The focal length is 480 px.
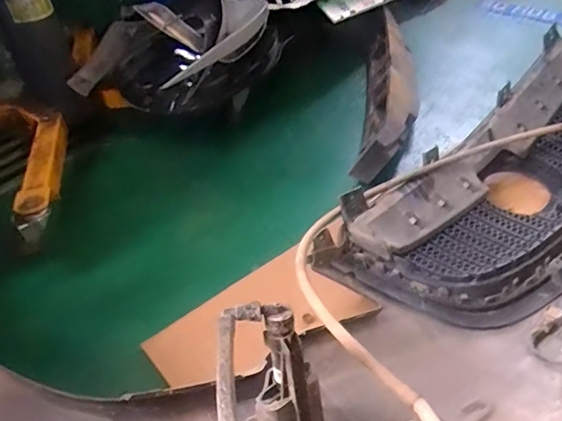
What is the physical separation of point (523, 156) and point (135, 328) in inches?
34.21

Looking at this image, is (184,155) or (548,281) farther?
(184,155)

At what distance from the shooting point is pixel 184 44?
1303 mm

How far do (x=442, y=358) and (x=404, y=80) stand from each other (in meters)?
0.779

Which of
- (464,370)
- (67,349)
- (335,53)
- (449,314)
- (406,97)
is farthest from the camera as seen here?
(335,53)

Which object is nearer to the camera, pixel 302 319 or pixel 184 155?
pixel 302 319

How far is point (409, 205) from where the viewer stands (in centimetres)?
84.3

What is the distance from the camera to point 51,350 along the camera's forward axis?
0.885 metres

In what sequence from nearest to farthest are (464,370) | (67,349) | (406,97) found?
(464,370)
(67,349)
(406,97)

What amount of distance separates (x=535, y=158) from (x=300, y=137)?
21.57 inches

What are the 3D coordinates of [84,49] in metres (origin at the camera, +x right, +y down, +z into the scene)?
(-0.578, -0.475, 1.484)

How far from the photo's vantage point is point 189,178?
1205mm

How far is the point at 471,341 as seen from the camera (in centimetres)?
71.3

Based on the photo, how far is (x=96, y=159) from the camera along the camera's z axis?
49.29 inches

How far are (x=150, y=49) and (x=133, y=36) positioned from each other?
5.9 centimetres

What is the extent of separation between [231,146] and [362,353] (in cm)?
76.5

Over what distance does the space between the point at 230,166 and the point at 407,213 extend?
502 millimetres

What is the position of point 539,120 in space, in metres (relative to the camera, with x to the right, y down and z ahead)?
(0.560, -0.194, 1.014)

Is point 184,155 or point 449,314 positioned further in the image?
point 184,155

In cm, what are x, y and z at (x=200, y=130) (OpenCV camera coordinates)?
(-19.5, -19.7, 120.1)

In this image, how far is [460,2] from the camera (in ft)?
5.912

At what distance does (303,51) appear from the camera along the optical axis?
51.28 inches

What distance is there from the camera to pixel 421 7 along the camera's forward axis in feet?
5.726
